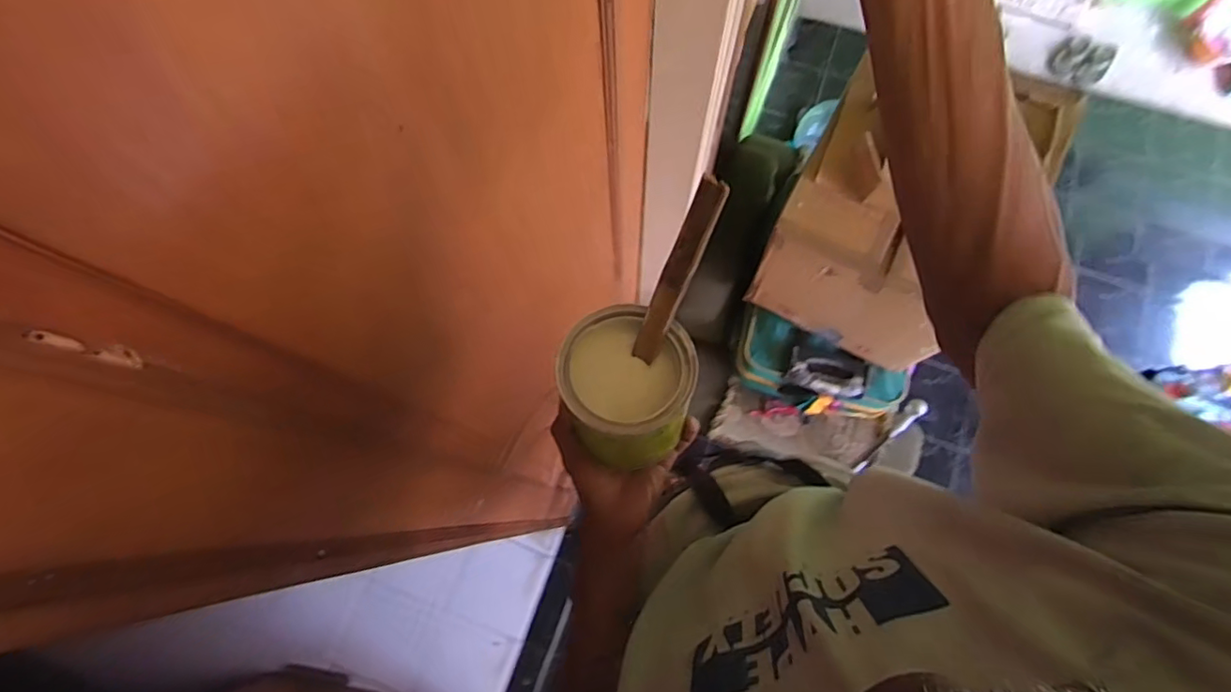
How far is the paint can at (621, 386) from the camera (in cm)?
47.8
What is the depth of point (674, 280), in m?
0.417
